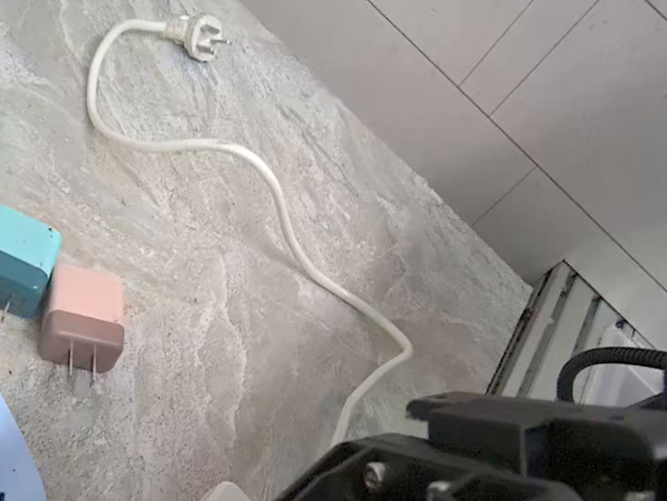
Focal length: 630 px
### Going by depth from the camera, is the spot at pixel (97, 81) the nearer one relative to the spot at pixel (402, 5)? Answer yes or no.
Yes

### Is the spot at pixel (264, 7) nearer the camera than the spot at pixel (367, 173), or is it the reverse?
The spot at pixel (367, 173)

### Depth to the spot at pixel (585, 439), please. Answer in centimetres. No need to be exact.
13 centimetres

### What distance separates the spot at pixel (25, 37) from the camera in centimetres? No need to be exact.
44 centimetres

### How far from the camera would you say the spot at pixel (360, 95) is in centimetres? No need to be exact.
71 centimetres

